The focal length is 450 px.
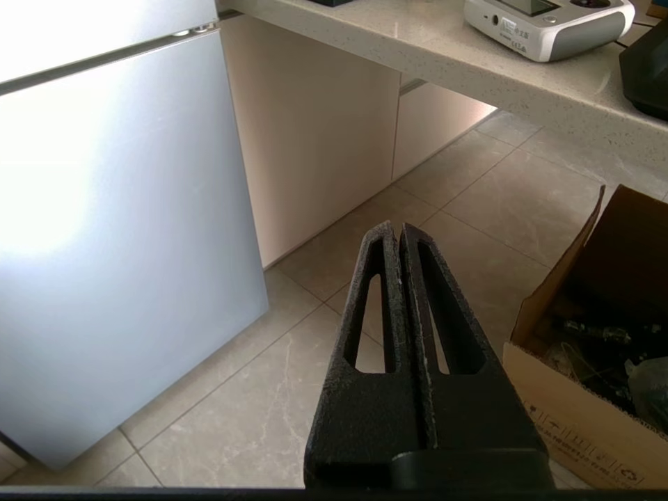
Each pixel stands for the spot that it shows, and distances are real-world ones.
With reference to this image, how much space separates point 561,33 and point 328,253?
1.015 metres

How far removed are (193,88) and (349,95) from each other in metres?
0.519

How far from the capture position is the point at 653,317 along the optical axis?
1124 mm

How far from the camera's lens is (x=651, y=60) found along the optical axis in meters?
0.494

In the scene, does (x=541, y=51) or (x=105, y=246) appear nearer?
(x=541, y=51)

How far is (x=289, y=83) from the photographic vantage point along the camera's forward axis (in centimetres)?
102.7

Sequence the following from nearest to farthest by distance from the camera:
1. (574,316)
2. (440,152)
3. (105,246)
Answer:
(105,246) < (574,316) < (440,152)

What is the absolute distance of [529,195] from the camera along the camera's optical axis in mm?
1632

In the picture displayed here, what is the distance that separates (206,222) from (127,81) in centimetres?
32.3

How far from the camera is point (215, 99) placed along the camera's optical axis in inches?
32.53

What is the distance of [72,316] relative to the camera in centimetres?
81.5

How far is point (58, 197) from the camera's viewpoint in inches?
27.95

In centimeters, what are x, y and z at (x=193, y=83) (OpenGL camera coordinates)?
(-23.8, 28.4, -78.0)

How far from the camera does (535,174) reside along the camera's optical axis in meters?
1.712

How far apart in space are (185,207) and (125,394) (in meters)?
0.450

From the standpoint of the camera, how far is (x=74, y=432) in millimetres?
981

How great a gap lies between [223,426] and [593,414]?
2.603ft

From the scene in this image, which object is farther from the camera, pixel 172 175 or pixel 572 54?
pixel 172 175

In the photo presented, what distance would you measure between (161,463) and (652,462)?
3.235 feet

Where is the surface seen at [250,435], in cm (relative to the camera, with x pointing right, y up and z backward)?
(-19.4, -42.9, -105.5)

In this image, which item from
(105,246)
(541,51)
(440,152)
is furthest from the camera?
(440,152)

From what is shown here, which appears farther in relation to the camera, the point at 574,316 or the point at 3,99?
the point at 574,316

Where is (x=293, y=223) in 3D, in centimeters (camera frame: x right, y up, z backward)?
(-11.3, 7.7, -130.4)
